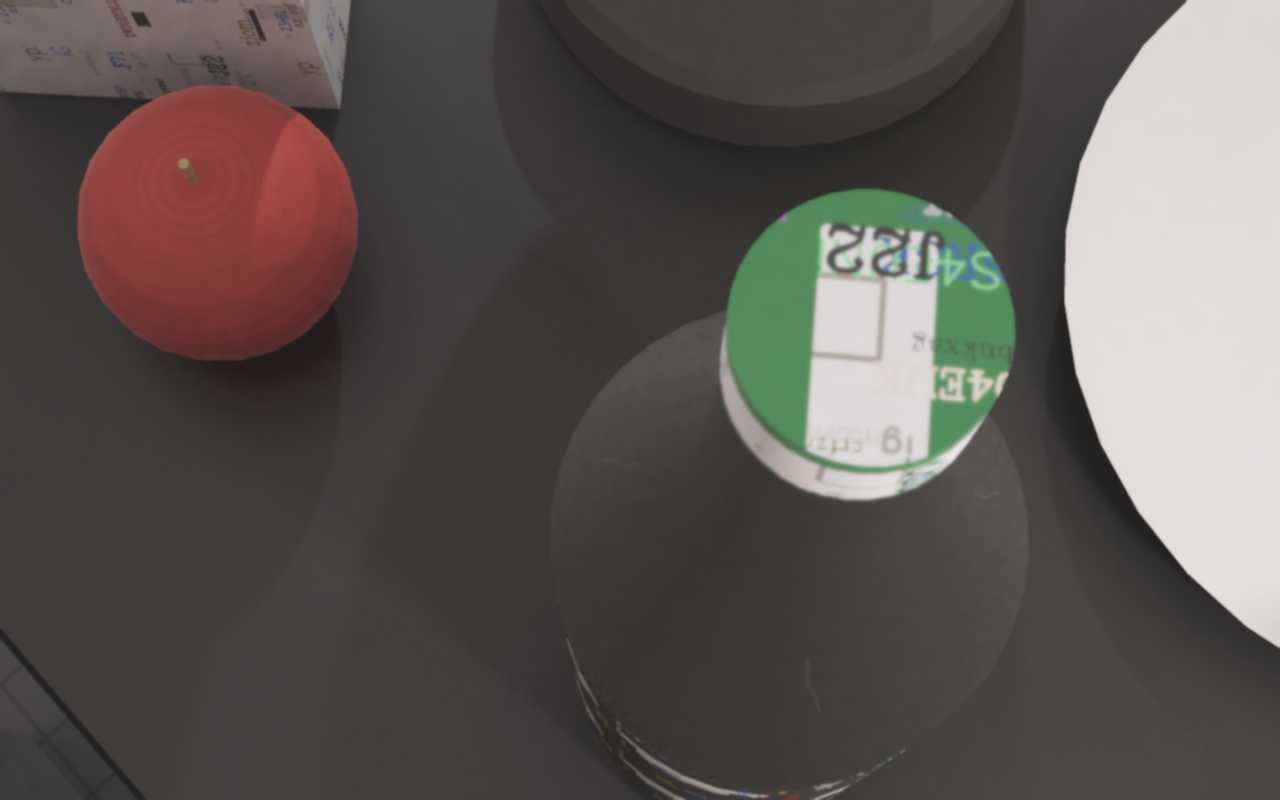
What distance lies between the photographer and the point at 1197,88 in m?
0.526

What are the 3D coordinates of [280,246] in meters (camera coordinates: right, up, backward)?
(-0.084, 0.036, -0.474)

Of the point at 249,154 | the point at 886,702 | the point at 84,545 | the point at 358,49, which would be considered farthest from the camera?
the point at 358,49

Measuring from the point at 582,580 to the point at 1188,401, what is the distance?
9.75 inches

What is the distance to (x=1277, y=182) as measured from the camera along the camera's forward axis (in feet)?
1.744

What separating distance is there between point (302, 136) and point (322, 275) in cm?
3.3

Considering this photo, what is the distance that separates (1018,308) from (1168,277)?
38mm

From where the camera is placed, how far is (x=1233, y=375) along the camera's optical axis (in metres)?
0.518

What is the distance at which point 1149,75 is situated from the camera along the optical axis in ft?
1.710

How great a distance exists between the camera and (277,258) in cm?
47.4

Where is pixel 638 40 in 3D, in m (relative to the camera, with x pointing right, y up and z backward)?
(0.000, 0.089, -0.508)

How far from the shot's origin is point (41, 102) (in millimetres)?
541

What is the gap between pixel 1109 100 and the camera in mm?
518

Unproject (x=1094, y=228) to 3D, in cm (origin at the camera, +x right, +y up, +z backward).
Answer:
(11.4, 4.3, -51.2)

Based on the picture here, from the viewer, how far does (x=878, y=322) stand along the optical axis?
0.212 metres

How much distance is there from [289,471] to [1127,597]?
0.697ft

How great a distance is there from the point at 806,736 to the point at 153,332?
0.238 m

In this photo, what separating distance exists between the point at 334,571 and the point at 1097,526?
19.2 cm

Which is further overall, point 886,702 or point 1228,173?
point 1228,173

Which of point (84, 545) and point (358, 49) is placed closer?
point (84, 545)

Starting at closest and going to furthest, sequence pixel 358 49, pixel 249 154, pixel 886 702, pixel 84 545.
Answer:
1. pixel 886 702
2. pixel 249 154
3. pixel 84 545
4. pixel 358 49

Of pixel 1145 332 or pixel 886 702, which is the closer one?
pixel 886 702

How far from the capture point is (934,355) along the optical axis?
0.211 metres
